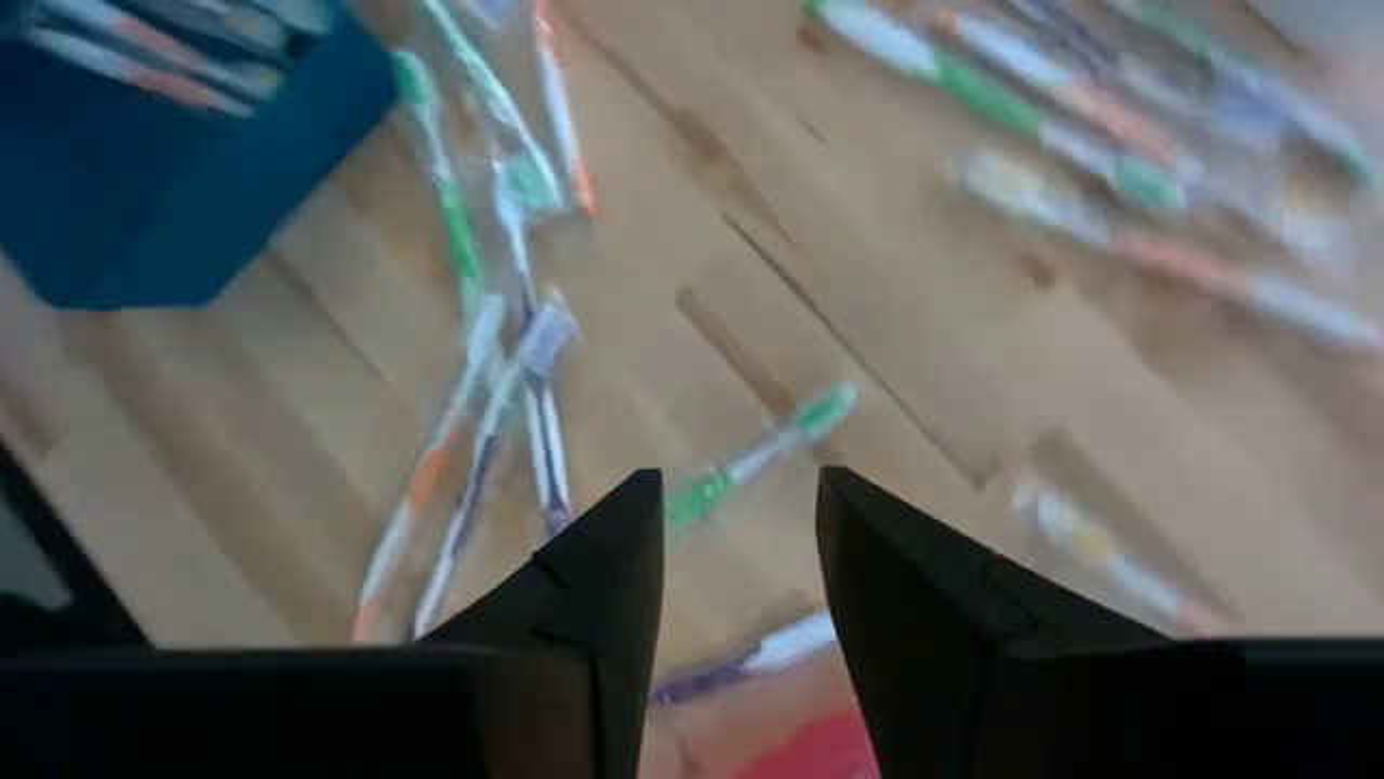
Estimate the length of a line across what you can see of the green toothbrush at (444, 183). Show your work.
True size ~ 12.7 cm
Edges: (408, 52), (478, 304)
Apparent size = sqrt((478 - 408)**2 + (304 - 52)**2) = 262 px
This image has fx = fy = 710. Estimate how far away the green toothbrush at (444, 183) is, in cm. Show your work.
Depth = focal length * true size / apparent size = 710 * 12.7 / 262 = 34.4 cm
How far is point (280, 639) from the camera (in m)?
0.350
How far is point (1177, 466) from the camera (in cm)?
29.0
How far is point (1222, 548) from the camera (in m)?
0.286
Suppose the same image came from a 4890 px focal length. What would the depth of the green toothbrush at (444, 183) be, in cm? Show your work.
Depth = focal length * true size / apparent size = 4890 * 12.7 / 262 = 237.0 cm
